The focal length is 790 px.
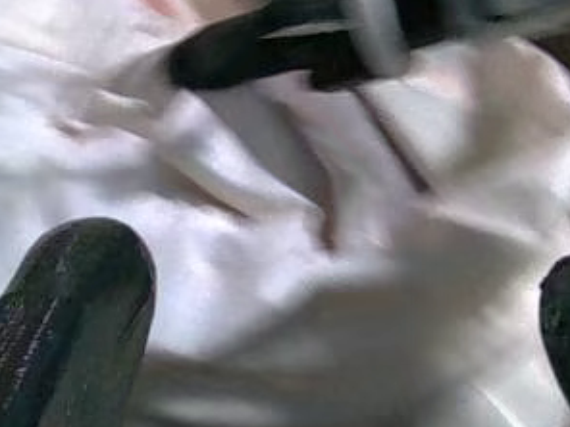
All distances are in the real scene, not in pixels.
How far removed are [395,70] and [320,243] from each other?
7.7 cm

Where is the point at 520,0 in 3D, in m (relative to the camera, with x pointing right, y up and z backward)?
(0.085, 0.077, -0.282)

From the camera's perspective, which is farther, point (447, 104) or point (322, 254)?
point (447, 104)

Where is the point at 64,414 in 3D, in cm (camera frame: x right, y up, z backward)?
(-2.0, -1.8, -7.0)

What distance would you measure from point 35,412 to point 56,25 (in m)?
0.393

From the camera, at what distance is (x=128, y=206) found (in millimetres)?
310

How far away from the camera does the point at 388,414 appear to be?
0.323 m

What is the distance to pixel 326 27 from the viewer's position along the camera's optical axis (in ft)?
1.033

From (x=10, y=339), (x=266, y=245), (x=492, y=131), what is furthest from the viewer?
(x=492, y=131)

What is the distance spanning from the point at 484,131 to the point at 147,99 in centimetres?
19.2

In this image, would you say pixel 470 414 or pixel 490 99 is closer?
pixel 470 414

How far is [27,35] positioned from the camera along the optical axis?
0.400m

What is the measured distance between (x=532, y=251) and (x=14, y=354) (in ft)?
0.928

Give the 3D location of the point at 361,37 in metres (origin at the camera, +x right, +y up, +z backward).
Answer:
(0.030, 0.070, -0.310)

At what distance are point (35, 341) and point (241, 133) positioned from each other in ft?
0.970

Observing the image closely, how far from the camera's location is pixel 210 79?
1.139 feet

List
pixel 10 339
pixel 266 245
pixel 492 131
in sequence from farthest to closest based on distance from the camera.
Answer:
pixel 492 131 → pixel 266 245 → pixel 10 339

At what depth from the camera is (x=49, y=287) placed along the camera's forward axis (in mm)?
78

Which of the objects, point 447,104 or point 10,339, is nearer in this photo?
point 10,339

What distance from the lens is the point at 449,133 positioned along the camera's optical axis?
44.3 centimetres

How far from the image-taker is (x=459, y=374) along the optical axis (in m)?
0.324

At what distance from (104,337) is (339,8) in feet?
0.812

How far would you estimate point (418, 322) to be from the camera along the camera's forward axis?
30.8 centimetres
